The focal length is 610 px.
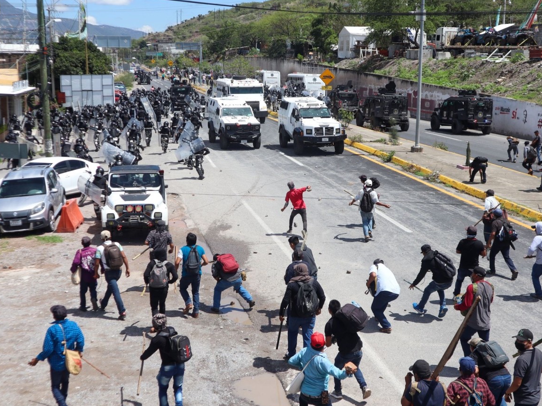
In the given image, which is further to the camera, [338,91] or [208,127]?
[338,91]

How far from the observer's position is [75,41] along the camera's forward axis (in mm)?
66660

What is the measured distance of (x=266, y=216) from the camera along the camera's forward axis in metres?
17.3

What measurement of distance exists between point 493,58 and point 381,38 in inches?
728

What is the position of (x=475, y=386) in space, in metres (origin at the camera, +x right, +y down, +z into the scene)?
(1.96, 1.76, 5.81)

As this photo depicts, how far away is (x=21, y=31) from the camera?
53.5 metres

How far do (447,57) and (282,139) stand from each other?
29168 mm

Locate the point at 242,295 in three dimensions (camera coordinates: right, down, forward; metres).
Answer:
(-0.48, 1.58, 10.44)

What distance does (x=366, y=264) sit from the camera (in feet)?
42.5

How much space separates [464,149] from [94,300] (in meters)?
22.7

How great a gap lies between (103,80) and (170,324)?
4429cm

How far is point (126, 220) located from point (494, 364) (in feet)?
34.1

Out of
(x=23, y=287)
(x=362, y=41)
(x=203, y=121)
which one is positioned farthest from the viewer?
(x=362, y=41)

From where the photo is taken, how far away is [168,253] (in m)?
13.8

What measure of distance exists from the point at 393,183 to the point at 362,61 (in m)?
49.0

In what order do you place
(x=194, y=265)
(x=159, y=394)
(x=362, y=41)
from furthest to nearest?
(x=362, y=41) > (x=194, y=265) > (x=159, y=394)

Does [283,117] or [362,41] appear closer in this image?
[283,117]

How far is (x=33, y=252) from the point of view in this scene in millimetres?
14719

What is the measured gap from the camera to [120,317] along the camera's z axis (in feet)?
34.0

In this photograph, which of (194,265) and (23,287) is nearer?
(194,265)

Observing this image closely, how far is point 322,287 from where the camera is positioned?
11.7m

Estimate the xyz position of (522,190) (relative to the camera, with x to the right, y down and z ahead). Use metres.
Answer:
(7.93, -0.39, 19.16)

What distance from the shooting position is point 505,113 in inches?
1413
